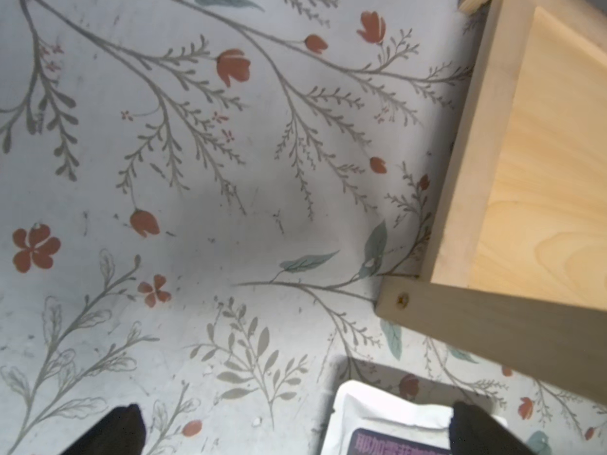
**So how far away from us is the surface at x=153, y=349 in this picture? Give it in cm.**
Approximately 13.0 centimetres.

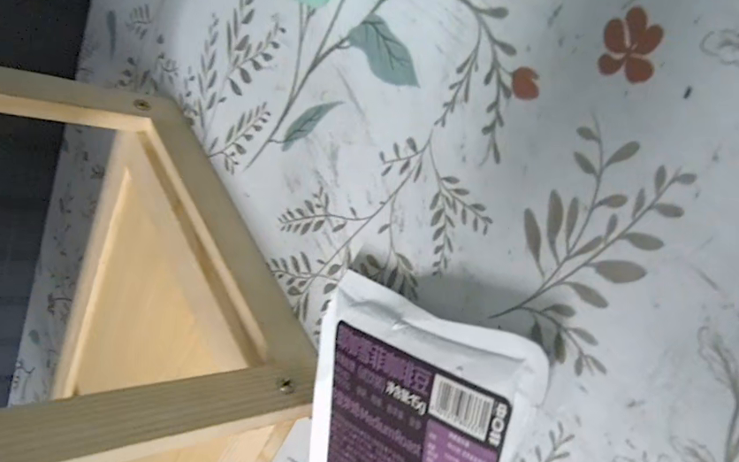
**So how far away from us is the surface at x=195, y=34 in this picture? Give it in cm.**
Approximately 32.8 centimetres.

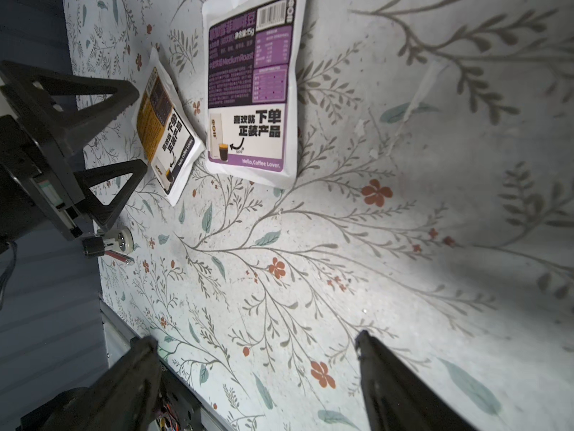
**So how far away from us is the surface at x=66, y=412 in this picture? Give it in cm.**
Approximately 5.6 centimetres.

